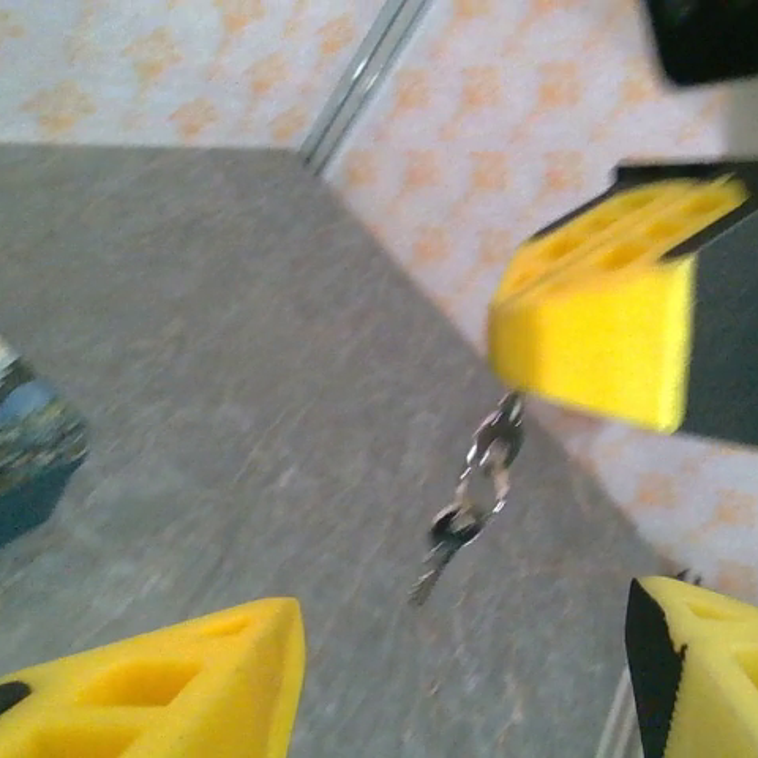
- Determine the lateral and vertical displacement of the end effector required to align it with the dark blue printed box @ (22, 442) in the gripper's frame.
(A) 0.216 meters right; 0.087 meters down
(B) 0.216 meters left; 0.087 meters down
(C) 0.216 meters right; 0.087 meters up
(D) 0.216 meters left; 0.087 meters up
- B
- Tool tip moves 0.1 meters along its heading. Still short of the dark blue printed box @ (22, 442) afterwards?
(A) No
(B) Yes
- B
